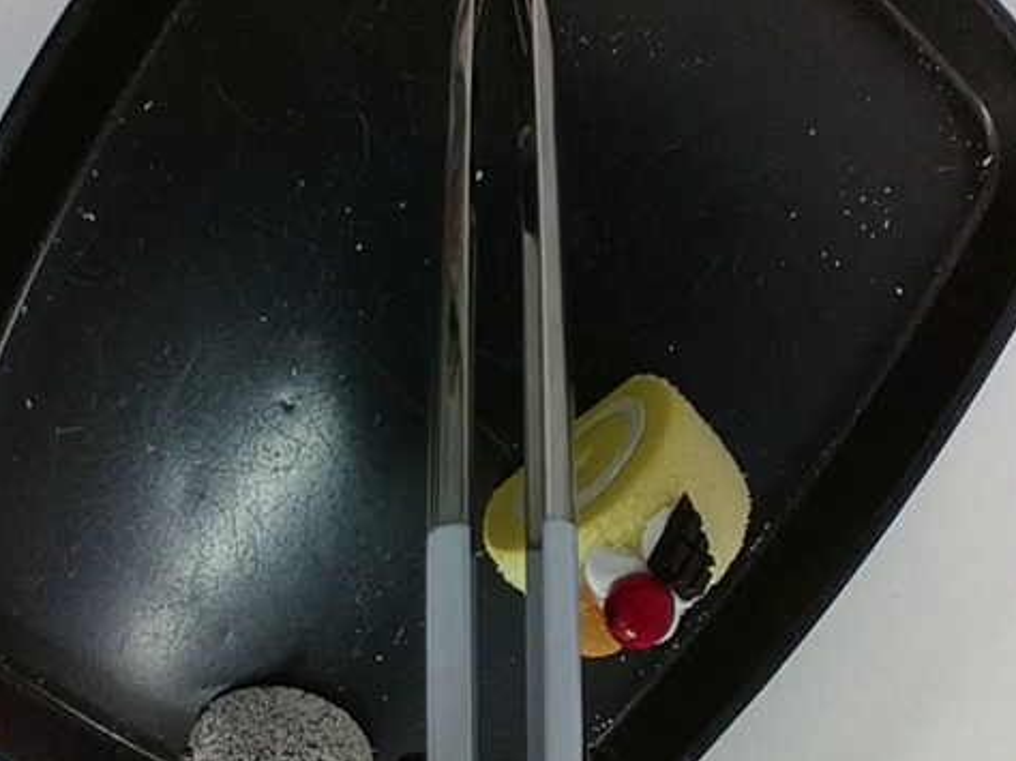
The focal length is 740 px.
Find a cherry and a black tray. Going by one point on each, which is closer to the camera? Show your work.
Cherry: pixel (639, 607), depth ≈ 14.0 cm
Black tray: pixel (144, 496), depth ≈ 17.9 cm
Comparison: 14.0 < 17.9
Closer: cherry
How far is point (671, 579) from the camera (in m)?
0.143
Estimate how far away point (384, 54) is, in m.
0.161
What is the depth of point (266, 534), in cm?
18.6
